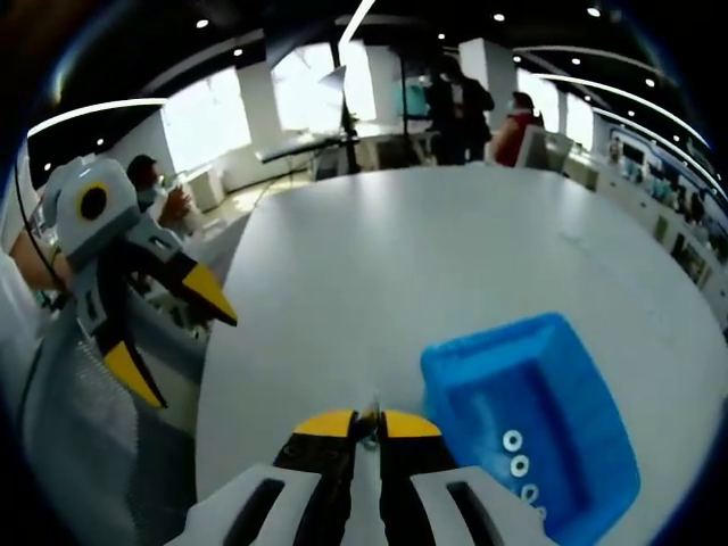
Going straight from the surface at 553,412 to the surface at 250,464 covers 9.6 inches.
Measured in 3D, the distance from the surface at 374,88 to the surface at 259,435 is 173.8 inches.
Seen from the camera, the surface at 250,464 lies at a depth of 5.3 inches.
The distance between the lens and the surface at 505,203 is 17.1 inches.
